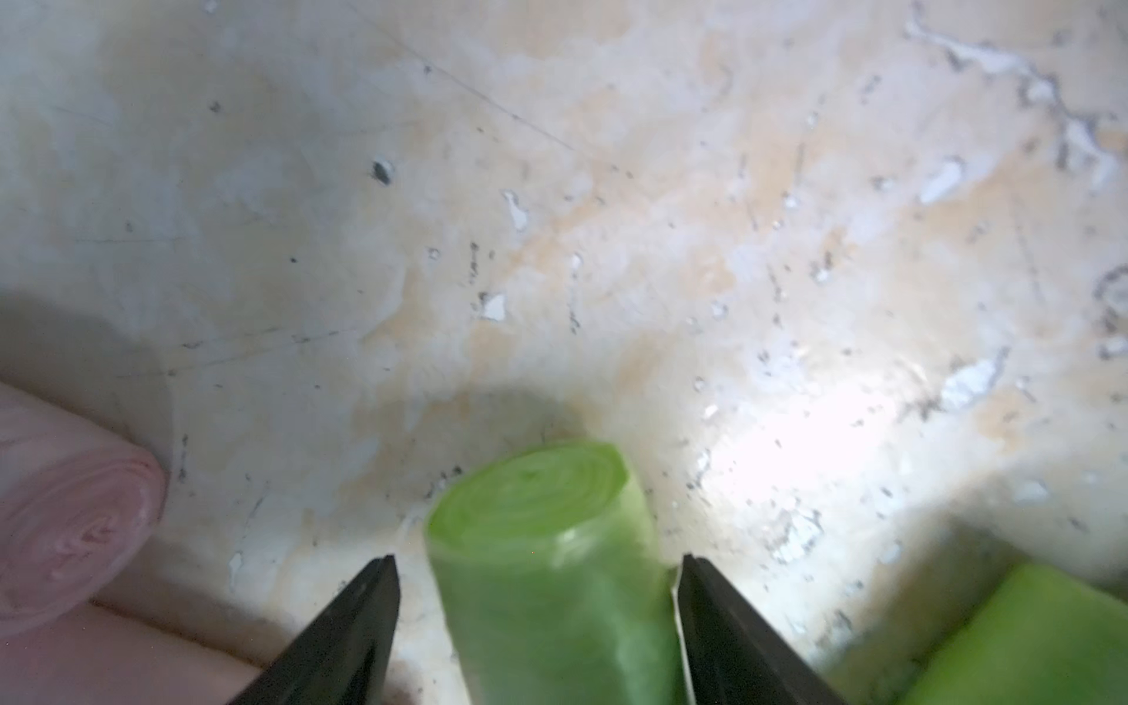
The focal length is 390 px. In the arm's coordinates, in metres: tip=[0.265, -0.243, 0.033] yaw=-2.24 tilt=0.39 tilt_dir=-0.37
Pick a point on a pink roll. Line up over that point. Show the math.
Pink roll: pixel (84, 488)
Spot straight below the gripper: (553, 532)
Offset right in the image ~ -0.124 m
Offset up in the image ~ 0.017 m
Image right, in the arm's axes = (cos(yaw), sin(yaw)) = (cos(-2.24), sin(-2.24)) = (-0.620, -0.784)
Image up, in the arm's axes = (-sin(yaw), cos(yaw)) = (0.784, -0.620)
Move = offset right * image right + offset up * image up = -0.124 * (-0.620, -0.784) + 0.017 * (0.784, -0.620) = (0.090, 0.087) m
Goal = tip + move = (0.265, -0.243) + (0.090, 0.087) = (0.355, -0.156) m
Distance to move = sqrt(0.090**2 + 0.087**2) = 0.125 m
Lined up before moving (within 0.02 m)? 0.125 >= 0.02, so no
